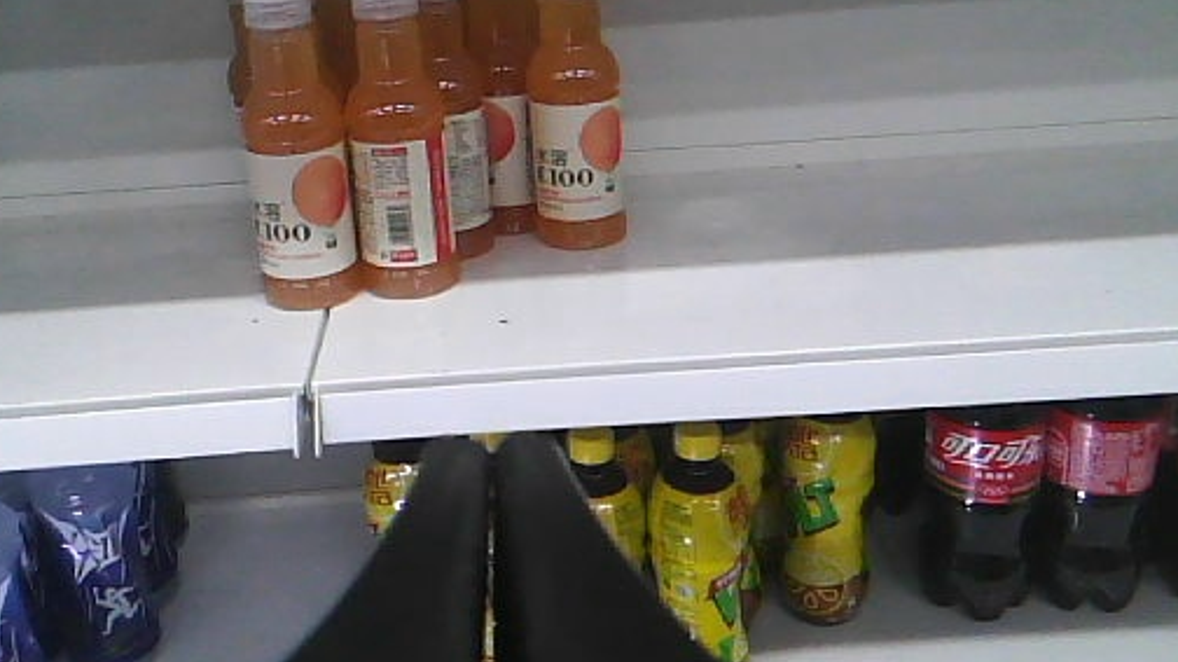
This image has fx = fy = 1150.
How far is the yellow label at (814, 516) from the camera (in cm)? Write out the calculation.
Actual span ≈ 5.3 cm
Edge pixels: (788, 515), (862, 520)
Apparent span = sqrt((862 - 788)^2 + (520 - 515)^2) = 74 px
Depth = focal length * actual span / apparent span = 1150 * 5.3 / 74 = 82.4 cm
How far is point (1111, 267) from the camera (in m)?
0.717
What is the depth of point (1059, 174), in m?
0.884
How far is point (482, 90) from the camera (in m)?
0.801
